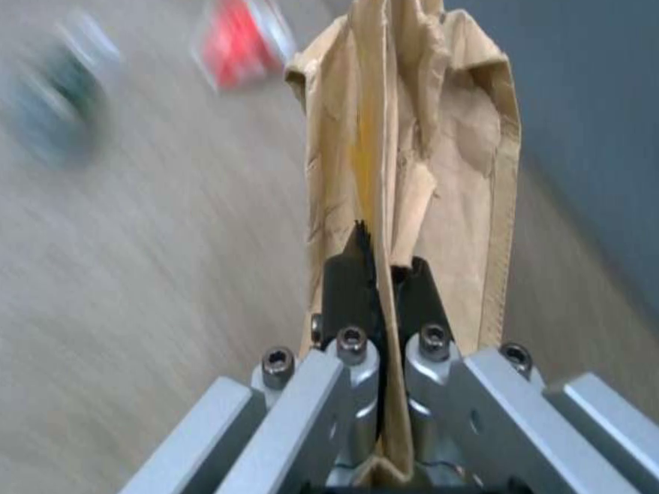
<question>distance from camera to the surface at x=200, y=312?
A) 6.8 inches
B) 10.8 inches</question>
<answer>B</answer>
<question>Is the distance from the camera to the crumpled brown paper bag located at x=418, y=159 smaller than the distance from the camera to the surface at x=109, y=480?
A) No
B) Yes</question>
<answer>B</answer>
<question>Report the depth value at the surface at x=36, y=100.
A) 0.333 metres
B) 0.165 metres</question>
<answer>A</answer>
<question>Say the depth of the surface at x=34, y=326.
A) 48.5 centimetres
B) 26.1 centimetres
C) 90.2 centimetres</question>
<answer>B</answer>
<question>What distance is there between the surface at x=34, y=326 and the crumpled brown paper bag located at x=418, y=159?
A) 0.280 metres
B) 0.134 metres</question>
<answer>A</answer>
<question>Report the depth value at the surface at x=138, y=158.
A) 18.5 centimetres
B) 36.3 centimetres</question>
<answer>B</answer>
